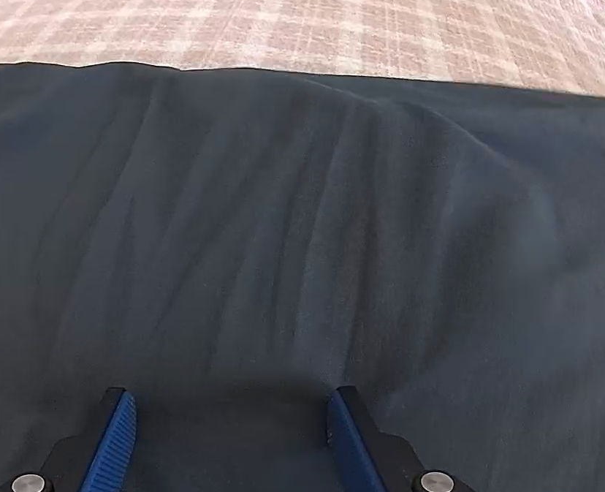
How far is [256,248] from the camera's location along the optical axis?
13.7 cm

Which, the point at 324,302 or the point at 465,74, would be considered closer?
the point at 324,302

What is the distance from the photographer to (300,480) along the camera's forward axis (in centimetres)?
10.4

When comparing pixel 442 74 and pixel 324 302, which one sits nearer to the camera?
pixel 324 302

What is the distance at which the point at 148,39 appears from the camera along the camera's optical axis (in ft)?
0.709

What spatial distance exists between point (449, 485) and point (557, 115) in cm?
19.7

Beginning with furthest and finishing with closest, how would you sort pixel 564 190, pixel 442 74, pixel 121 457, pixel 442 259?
pixel 442 74, pixel 564 190, pixel 442 259, pixel 121 457

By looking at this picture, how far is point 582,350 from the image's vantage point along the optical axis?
131 mm

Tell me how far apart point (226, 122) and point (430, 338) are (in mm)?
105

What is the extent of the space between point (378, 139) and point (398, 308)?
65 mm

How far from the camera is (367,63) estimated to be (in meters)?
0.214

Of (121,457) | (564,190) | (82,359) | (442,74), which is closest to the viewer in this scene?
(121,457)

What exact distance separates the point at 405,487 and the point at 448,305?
0.070m

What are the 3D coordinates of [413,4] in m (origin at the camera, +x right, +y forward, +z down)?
(0.078, 0.262, -0.160)

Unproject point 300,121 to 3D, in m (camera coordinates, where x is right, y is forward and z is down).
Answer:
(0.000, 0.166, -0.047)

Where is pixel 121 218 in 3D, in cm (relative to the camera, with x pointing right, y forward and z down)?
(-5.8, 13.8, -1.0)

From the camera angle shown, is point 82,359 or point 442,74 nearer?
point 82,359

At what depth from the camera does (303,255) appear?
137mm

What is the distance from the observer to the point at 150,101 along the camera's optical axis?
0.168 m

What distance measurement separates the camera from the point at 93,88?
0.551 feet

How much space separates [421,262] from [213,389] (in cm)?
7.4

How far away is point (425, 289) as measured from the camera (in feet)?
0.442

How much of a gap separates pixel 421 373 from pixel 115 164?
124 millimetres
